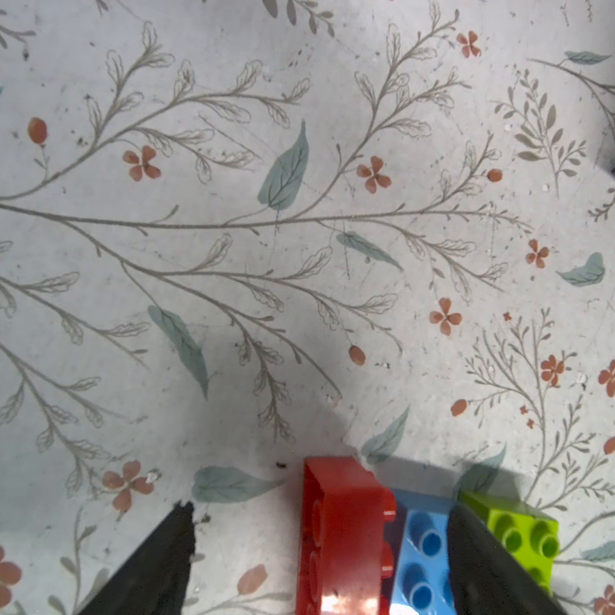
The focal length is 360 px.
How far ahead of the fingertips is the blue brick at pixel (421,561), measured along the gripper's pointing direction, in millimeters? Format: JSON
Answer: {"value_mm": 13}
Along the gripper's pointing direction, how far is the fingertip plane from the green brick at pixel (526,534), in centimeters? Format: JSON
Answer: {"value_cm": 2}
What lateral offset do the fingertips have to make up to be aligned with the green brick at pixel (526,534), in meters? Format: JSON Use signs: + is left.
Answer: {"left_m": -0.08}
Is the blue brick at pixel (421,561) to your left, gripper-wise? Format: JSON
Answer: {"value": false}
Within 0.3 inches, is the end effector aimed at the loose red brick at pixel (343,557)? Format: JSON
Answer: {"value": false}
